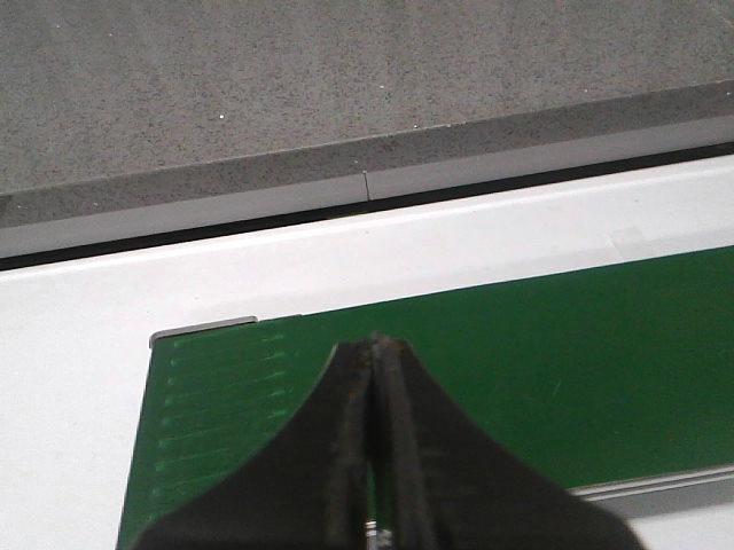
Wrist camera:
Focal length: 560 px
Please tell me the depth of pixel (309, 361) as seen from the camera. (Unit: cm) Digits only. 38.6
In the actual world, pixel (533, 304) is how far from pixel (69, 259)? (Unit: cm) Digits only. 46.1
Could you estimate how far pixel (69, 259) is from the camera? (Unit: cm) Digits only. 57.9
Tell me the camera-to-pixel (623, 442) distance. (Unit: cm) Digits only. 32.1
